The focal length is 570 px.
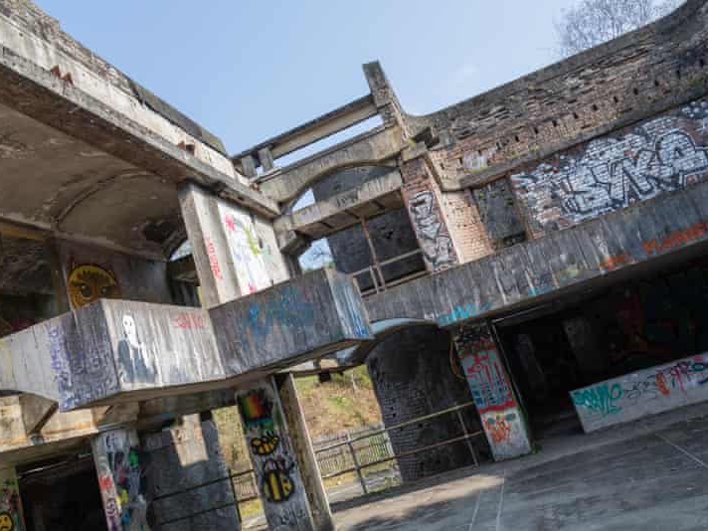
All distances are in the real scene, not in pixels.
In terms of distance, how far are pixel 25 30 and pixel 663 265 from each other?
13.3 m

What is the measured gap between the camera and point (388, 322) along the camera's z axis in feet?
38.7

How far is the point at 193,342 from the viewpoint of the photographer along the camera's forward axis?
816 cm

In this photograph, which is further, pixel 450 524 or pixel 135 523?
pixel 135 523

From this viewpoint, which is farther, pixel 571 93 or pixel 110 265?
pixel 571 93

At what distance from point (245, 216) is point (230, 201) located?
791 mm

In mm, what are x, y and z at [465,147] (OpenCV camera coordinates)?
(3164, -3337, 16179)

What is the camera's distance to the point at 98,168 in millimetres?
10506

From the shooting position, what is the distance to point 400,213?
17198 millimetres

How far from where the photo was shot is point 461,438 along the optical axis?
11430 mm

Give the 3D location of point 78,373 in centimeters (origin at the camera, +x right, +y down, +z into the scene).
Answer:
(-319, 125, 658)

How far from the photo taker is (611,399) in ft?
39.7

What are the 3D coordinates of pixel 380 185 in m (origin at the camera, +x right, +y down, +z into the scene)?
(0.66, -2.01, 14.33)

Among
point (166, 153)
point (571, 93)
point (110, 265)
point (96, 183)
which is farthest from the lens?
point (571, 93)

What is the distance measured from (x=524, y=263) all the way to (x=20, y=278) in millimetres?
12334

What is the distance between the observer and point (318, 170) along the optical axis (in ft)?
48.1

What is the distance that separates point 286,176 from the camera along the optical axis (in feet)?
48.6

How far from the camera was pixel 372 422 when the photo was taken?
30.8 m

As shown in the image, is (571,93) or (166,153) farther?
(571,93)

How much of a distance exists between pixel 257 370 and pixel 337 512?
459 centimetres

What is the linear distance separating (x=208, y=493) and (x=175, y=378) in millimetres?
10352

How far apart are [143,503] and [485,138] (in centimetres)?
1231

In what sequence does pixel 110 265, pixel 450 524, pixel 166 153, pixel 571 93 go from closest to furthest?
pixel 450 524 < pixel 166 153 < pixel 110 265 < pixel 571 93
